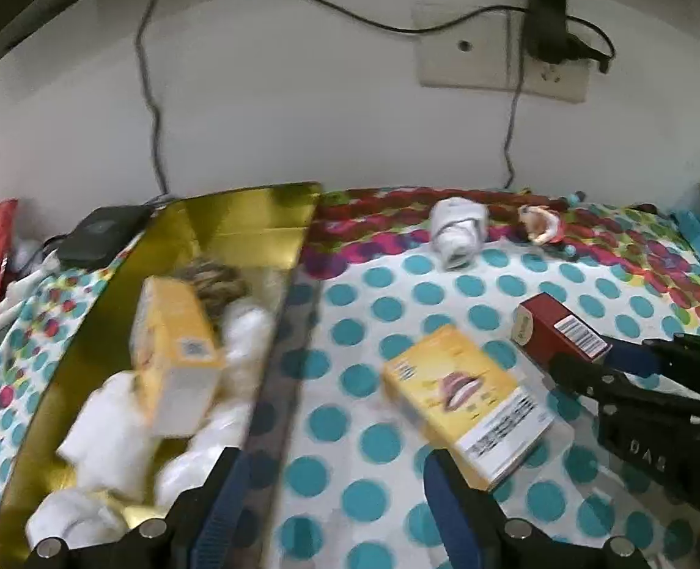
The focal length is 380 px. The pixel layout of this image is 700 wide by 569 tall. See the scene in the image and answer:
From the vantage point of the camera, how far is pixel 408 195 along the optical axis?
1.254 ft

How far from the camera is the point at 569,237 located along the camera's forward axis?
0.32 metres

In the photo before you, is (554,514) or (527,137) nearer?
(554,514)

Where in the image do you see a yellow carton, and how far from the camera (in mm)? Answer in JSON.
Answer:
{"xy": [176, 354], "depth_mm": 161}

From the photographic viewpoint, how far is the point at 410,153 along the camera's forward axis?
1.229 ft

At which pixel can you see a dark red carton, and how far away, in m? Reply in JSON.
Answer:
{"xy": [562, 329], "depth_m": 0.190}

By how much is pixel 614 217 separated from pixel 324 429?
37.5 centimetres

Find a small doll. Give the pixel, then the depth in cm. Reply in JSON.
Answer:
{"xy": [540, 225], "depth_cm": 28.7}

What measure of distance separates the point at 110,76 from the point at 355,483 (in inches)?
18.24

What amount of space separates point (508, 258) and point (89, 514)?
34.5 centimetres

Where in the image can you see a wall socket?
(501, 48)

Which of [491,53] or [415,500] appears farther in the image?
[491,53]

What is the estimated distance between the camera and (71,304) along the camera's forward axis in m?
0.32

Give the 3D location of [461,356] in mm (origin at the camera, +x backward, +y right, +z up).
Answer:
(-195, 61, -38)

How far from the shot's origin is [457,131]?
0.35m

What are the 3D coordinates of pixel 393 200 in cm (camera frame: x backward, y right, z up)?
(-37.7, 4.4, 8.7)

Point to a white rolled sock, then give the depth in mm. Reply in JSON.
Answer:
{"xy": [458, 231], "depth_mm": 281}

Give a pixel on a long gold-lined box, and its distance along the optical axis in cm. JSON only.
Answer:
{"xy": [225, 219], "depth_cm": 33.8}

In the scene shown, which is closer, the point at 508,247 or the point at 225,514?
the point at 225,514

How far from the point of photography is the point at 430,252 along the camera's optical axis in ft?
1.02

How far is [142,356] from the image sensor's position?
0.611 ft

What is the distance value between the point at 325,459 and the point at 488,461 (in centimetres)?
8.9

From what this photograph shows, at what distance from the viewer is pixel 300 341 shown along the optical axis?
9.87 inches
